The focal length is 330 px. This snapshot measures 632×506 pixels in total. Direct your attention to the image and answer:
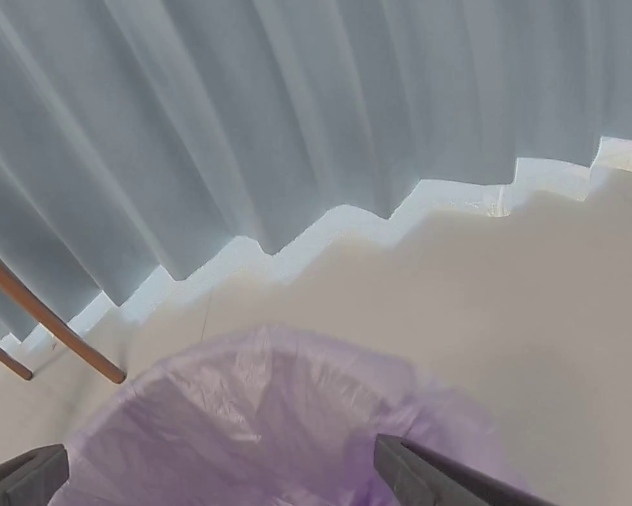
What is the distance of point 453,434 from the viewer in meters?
0.125

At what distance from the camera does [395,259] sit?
56.3 centimetres

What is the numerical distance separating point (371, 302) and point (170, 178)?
0.404 metres

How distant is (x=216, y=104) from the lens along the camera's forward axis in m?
0.440

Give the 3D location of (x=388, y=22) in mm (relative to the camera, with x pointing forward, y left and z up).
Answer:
(479, -128, 355)

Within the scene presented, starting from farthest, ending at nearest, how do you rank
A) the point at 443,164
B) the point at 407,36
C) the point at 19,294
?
the point at 443,164 → the point at 407,36 → the point at 19,294

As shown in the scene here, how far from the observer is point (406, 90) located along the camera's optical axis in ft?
1.785

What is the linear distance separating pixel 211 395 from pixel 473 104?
0.559 m

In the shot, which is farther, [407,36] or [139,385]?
[407,36]

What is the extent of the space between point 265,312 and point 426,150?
40.9cm

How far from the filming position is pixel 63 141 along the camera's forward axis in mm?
496

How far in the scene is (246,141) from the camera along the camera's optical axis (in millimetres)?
496

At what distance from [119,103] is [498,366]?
0.655m

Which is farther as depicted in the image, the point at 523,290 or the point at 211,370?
the point at 523,290

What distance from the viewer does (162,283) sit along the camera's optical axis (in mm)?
711

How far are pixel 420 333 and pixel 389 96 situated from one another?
35.3 cm

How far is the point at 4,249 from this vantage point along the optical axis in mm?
535

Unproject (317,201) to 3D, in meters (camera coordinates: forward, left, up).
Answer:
(0.642, -0.005, 0.098)

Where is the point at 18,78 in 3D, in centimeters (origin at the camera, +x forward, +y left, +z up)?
(40.4, 50.0, 33.5)

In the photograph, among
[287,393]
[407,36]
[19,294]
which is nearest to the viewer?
[287,393]

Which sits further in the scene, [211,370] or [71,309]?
[71,309]

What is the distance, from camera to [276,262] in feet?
2.130

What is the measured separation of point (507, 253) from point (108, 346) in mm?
760
